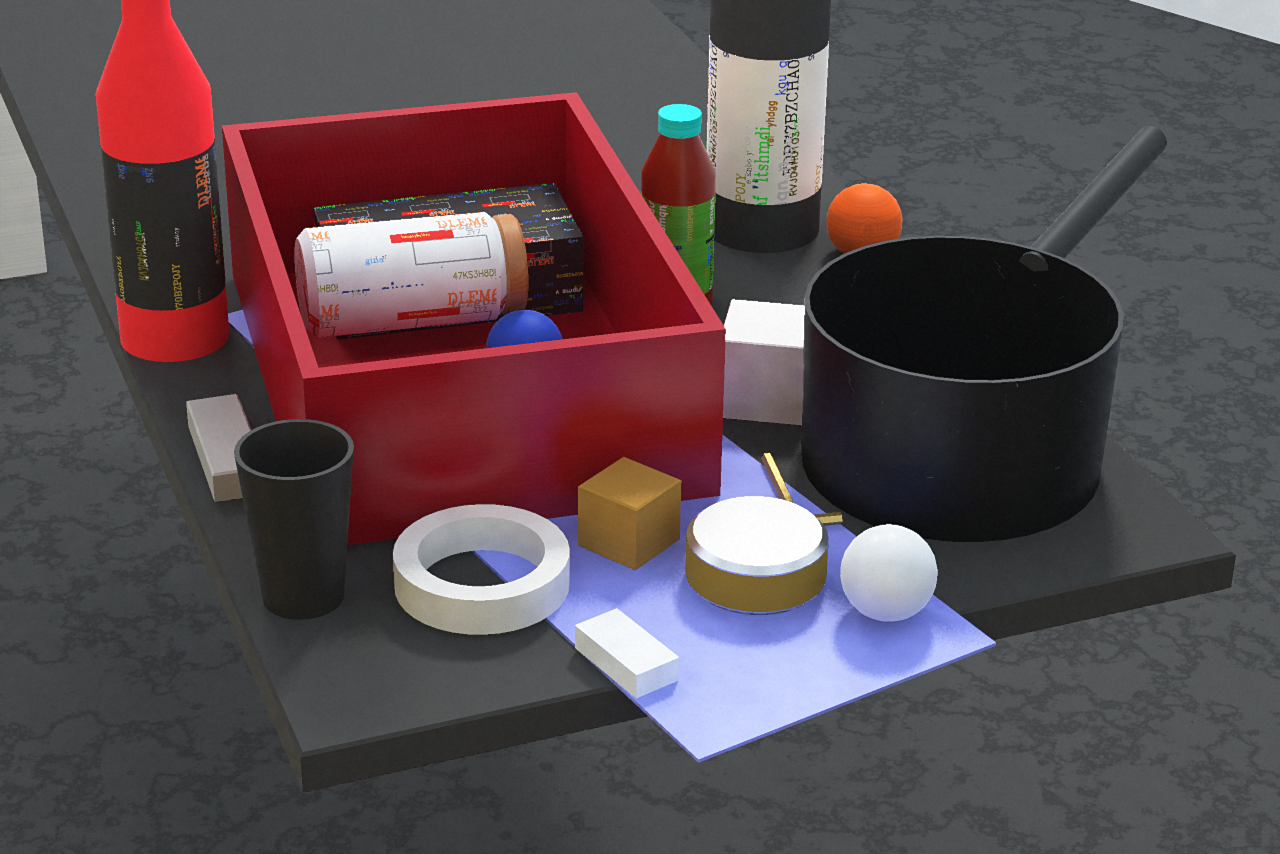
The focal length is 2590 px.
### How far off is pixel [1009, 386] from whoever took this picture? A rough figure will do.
The range from the camera to pixel [1009, 386] is 1.6 metres.

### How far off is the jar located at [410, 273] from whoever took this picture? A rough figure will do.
The range from the camera to the jar located at [410, 273] is 1.7 metres.

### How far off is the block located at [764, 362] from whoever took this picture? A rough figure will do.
The range from the camera to the block located at [764, 362] is 1.7 metres.

